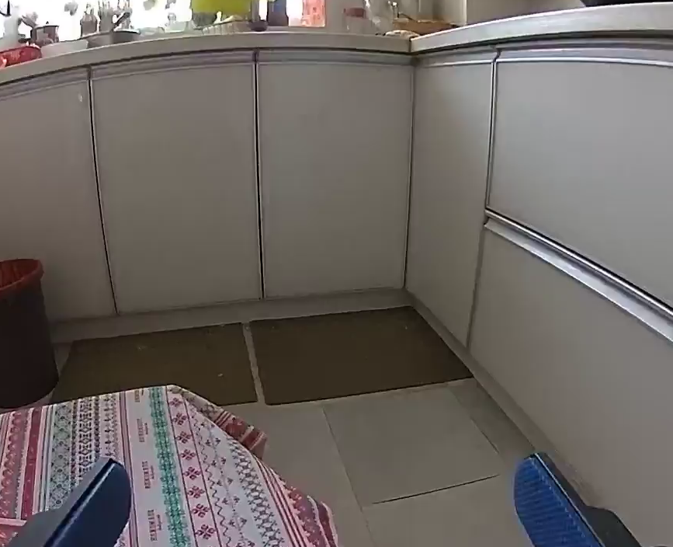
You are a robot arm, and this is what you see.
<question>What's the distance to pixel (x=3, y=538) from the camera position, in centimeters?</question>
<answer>Around 24.2 cm</answer>
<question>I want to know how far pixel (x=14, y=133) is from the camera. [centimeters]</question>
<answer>Around 94.9 cm</answer>
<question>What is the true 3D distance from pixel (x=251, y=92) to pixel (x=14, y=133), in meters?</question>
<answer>Around 0.602 m</answer>
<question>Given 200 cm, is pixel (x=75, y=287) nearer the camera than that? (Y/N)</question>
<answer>Y</answer>
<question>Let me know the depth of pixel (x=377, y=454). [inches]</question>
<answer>Around 33.2 in</answer>
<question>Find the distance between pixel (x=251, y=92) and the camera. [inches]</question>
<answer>Around 42.6 in</answer>
